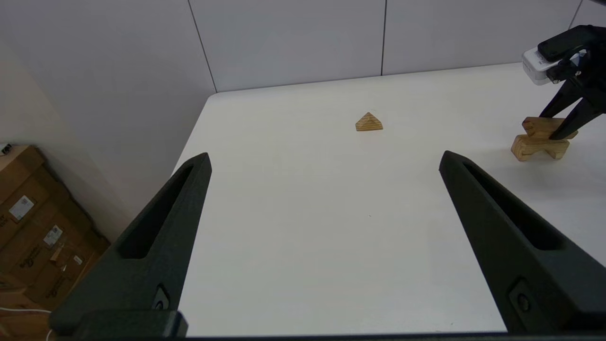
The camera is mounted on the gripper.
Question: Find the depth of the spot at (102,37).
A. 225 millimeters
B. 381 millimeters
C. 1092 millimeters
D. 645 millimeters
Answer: D.

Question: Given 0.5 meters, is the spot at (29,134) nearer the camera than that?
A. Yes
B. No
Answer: B.

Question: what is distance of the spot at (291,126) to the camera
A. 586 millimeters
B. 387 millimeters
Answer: A.

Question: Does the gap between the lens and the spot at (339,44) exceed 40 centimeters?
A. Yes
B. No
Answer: A.

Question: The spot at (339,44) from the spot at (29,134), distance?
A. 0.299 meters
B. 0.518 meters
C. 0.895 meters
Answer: C.

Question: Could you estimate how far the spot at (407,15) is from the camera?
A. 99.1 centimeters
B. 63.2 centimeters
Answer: B.

